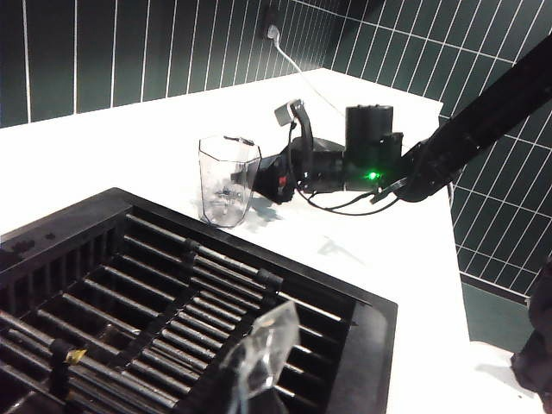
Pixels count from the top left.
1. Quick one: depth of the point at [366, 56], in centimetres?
182.9
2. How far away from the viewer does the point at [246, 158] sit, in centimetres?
51.9
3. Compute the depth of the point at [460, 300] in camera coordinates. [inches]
19.7
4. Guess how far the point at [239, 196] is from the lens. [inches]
19.5
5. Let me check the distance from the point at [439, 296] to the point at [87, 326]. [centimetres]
41.3
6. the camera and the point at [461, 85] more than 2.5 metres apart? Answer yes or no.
No
